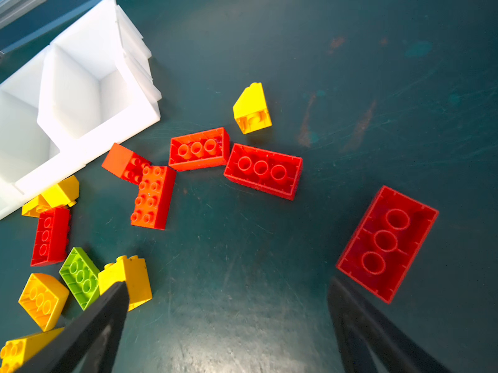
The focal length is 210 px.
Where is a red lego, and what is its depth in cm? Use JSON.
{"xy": [398, 220], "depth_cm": 14.4}
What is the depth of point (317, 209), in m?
0.181
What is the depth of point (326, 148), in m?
0.194
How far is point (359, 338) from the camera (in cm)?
7.8
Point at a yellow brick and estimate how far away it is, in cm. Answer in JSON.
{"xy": [251, 112], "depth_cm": 20.0}
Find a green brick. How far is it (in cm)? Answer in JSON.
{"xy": [78, 272], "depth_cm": 24.3}
